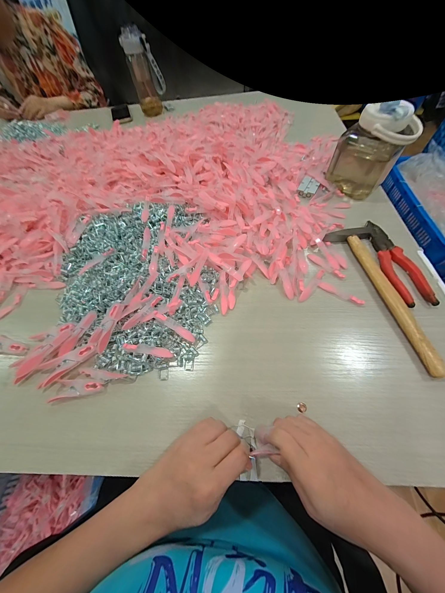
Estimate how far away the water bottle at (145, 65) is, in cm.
70.4
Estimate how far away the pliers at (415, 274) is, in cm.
35.9
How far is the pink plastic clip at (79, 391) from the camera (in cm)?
29.0
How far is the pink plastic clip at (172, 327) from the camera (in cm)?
31.7
